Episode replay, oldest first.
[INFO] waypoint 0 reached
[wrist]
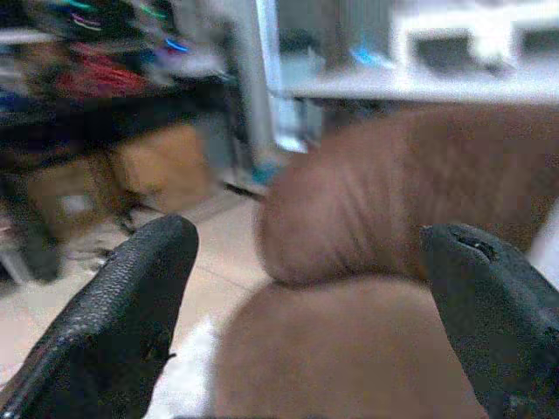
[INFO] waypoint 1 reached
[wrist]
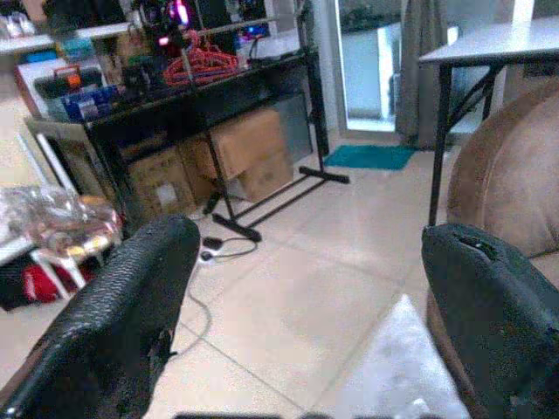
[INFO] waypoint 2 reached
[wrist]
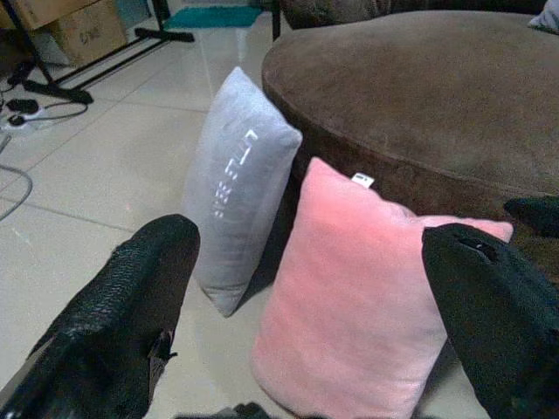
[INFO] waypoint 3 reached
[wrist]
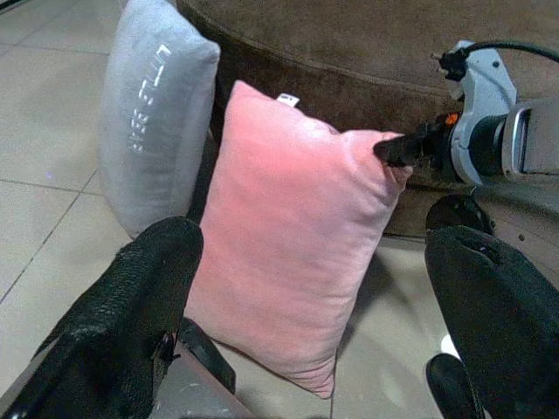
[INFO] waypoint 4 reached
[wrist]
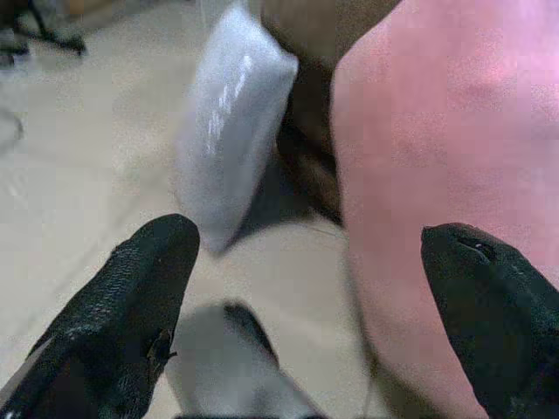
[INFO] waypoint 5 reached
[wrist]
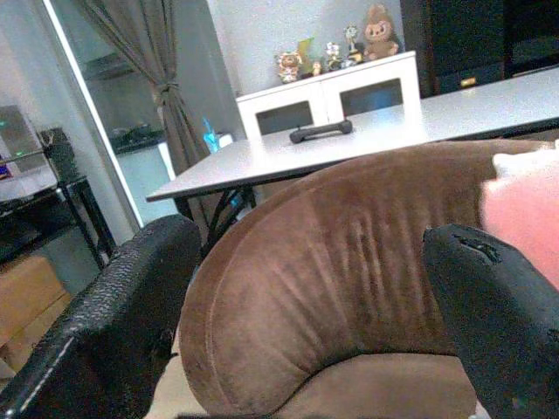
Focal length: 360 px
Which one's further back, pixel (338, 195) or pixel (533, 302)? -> Pixel (338, 195)
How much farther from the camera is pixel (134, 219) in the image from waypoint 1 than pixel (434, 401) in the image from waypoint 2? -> 85.3 cm
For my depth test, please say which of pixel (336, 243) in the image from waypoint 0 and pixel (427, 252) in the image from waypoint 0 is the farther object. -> Pixel (336, 243) in the image from waypoint 0
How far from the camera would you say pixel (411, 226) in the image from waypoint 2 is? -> About 41.6 cm
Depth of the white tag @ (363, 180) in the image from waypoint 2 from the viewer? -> About 48.8 cm
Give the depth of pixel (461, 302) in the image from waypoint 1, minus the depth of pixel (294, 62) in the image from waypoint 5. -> -158.8 cm
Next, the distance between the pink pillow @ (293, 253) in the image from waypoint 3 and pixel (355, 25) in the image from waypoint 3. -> About 27.9 cm
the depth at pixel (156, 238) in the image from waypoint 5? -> About 7.9 cm
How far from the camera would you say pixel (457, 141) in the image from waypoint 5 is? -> About 69.9 cm
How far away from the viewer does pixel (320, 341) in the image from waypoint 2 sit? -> About 47.2 cm
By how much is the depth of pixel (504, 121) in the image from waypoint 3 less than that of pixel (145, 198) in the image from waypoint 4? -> 55.1 cm
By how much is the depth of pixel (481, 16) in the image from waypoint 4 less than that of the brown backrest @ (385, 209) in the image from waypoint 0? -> 54.5 cm
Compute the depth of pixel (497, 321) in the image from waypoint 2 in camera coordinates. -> About 7.2 cm
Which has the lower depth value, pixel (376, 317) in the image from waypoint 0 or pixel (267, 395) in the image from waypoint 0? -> Pixel (267, 395) in the image from waypoint 0
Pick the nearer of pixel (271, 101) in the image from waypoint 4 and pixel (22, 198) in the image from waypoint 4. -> Pixel (271, 101) in the image from waypoint 4
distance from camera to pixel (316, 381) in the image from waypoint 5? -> About 68.0 cm
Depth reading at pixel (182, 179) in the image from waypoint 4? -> About 64.7 cm
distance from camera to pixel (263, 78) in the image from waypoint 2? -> About 63.4 cm
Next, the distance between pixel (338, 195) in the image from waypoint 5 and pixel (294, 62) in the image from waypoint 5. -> About 116.6 cm
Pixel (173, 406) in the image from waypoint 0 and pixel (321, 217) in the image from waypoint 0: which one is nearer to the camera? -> Pixel (173, 406) in the image from waypoint 0
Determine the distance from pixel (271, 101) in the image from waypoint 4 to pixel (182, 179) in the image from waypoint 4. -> About 23.5 cm
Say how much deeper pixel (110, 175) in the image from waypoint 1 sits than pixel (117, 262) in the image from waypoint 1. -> About 124.6 cm
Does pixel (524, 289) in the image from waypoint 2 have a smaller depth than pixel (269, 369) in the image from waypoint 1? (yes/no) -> Yes
